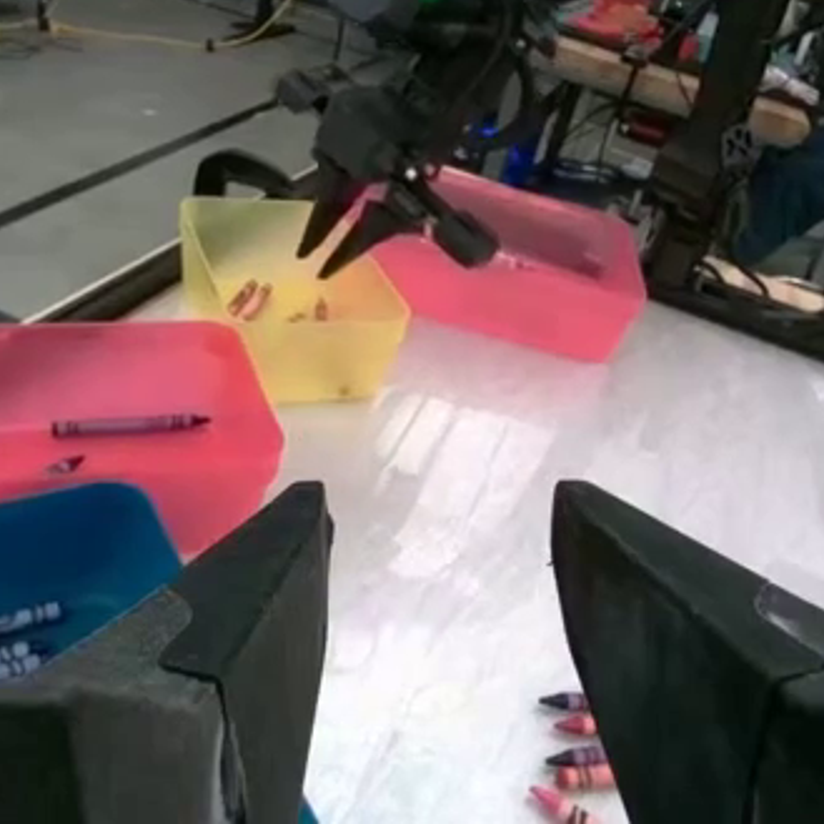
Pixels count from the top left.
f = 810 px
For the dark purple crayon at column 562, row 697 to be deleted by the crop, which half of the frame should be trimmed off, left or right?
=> Right
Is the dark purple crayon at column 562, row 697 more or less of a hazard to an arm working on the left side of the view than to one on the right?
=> Less
